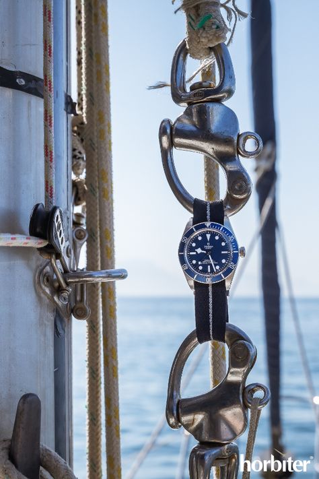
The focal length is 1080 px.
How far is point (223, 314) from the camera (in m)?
0.683
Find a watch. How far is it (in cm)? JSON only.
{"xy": [209, 267], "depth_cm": 69.3}
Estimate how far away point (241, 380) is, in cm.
68.4
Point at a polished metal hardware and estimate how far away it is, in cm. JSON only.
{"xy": [208, 131], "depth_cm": 71.0}
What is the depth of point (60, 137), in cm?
80.6
